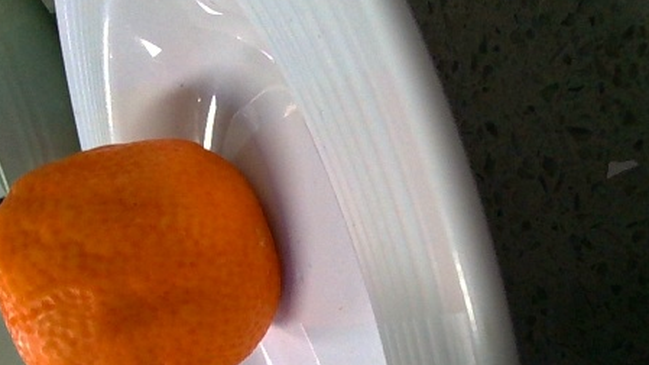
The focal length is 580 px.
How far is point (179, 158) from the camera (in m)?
0.139
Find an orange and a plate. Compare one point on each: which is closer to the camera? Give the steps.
Orange: at (130, 254), depth: about 12.2 cm
Plate: at (354, 132), depth: about 6.2 cm
Depths: 6.2 < 12.2
Closer: plate
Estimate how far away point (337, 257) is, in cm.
12.8
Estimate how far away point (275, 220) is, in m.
0.149
